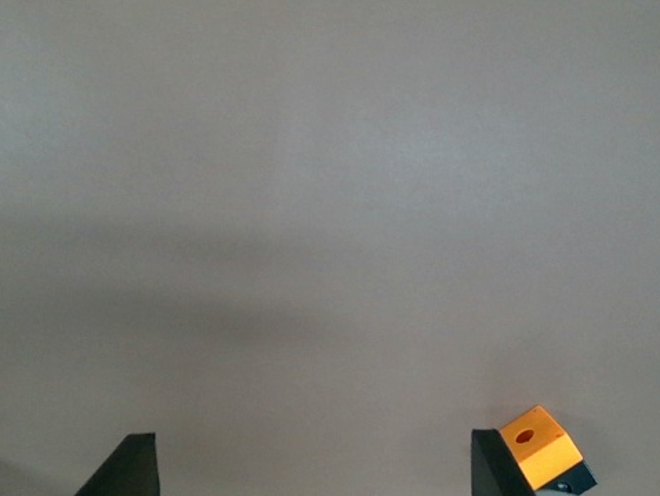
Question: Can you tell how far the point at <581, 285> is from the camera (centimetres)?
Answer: 58.1 cm

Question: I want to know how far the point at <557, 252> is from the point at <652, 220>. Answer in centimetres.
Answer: 11.1 cm

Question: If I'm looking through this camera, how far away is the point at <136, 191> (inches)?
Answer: 22.8 in

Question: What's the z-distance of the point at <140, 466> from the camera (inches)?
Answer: 5.5 in

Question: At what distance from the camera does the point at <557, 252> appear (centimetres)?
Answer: 57.8 cm

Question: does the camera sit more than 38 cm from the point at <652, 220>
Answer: yes

